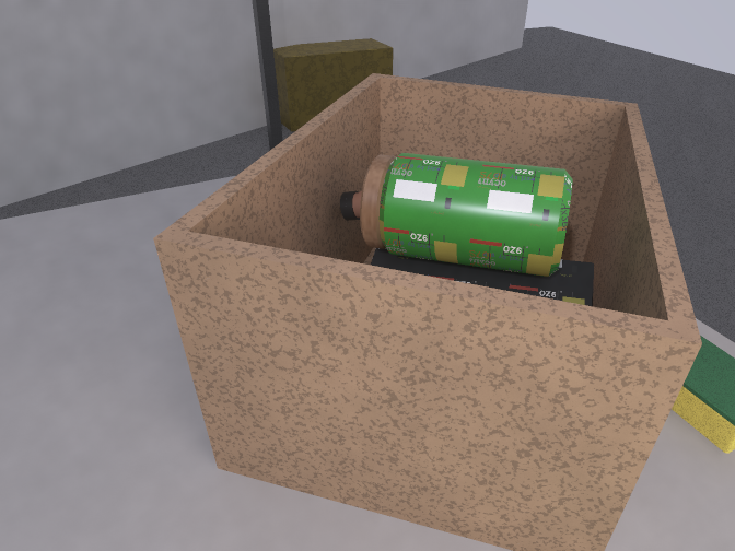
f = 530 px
### Determine whether the sponge at (727, 399) is located at a distance greater than 20 cm from the camera.
(a) No (b) Yes
b

### how much deeper in the frame is point (672, 217) than point (465, 187)
(a) 188 cm (b) 47 cm (c) 94 cm (d) 24 cm
a

### Guess how far the jar at (467, 211) is from the lens.
(a) 36 cm (b) 51 cm
a

### Give me the depth of point (28, 281).
(a) 288 cm (b) 177 cm (c) 109 cm (d) 67 cm
d

### Now determine: point (219, 428) or point (61, 109), which is farther from the camera?
(a) point (61, 109) (b) point (219, 428)
a

### How far do you reckon the sponge at (727, 399) is from the jar at (467, 211)?
(a) 59 cm (b) 30 cm (c) 8 cm (d) 16 cm
b

### If I'm looking through this camera, how far away is point (196, 368)?
(a) 38 cm (b) 26 cm
a

